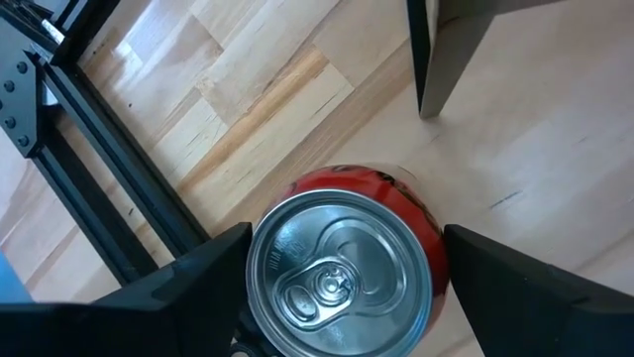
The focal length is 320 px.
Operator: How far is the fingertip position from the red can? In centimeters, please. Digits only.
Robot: 1.7
